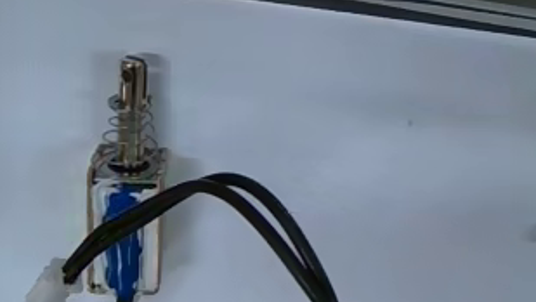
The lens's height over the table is 0.142 metres.
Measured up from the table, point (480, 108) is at 0.000 metres.
